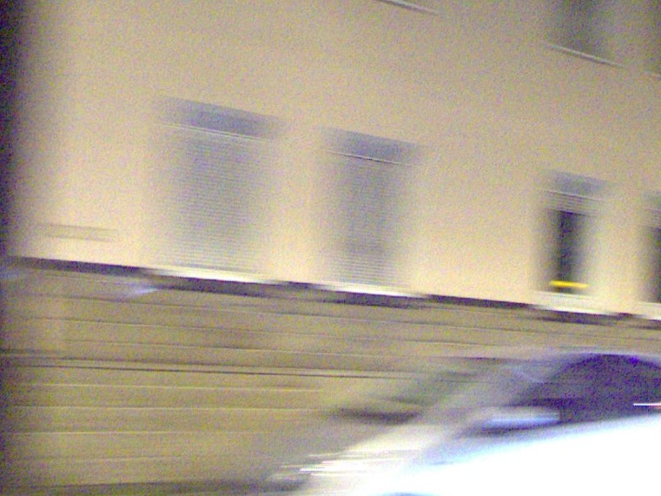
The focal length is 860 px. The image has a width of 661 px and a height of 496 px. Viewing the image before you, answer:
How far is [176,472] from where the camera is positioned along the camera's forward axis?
326 inches

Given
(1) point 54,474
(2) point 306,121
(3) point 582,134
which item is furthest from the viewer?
(3) point 582,134

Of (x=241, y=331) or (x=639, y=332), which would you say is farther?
(x=639, y=332)

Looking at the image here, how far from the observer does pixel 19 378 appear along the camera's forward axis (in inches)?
334

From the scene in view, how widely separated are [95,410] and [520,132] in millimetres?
5519

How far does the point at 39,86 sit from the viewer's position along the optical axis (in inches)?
330

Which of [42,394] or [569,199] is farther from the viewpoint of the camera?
[569,199]

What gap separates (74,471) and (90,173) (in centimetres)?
257

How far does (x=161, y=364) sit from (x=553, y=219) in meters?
5.34

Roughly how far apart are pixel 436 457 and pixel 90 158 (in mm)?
4630

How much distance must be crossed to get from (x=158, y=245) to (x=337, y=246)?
1.93 m

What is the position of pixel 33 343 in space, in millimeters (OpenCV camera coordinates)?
(-2660, 855, 8241)

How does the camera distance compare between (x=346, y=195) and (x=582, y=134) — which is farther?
(x=582, y=134)

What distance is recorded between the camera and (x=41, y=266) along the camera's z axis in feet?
26.6

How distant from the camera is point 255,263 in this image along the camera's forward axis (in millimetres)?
8953

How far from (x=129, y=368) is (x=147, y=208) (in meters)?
1.44

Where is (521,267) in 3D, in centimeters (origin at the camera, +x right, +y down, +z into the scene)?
(227, 20, 991)

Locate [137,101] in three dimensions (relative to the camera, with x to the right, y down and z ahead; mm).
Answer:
(-1739, -1288, 8427)

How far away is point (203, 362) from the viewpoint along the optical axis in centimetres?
849

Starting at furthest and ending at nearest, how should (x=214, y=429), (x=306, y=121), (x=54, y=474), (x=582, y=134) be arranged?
(x=582, y=134) > (x=306, y=121) > (x=214, y=429) > (x=54, y=474)

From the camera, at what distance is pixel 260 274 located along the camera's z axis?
8678 mm

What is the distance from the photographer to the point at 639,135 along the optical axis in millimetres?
10805

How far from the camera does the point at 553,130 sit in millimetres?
10278
